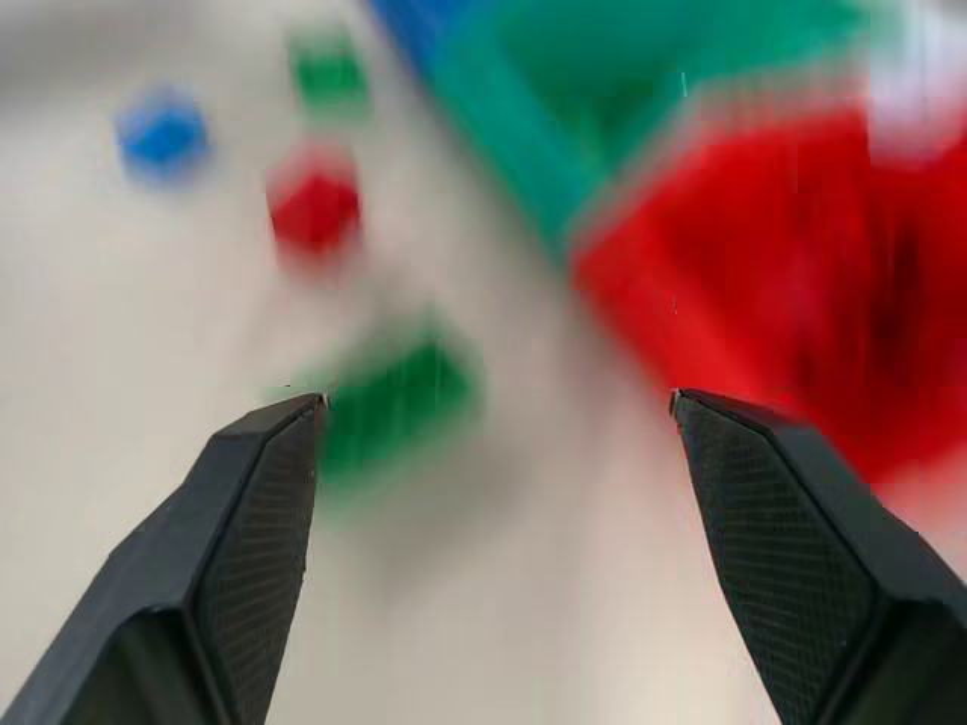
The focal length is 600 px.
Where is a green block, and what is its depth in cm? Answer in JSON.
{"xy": [324, 61], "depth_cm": 28.3}
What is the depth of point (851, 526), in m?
0.062
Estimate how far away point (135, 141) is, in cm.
24.0
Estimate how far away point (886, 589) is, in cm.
5.6
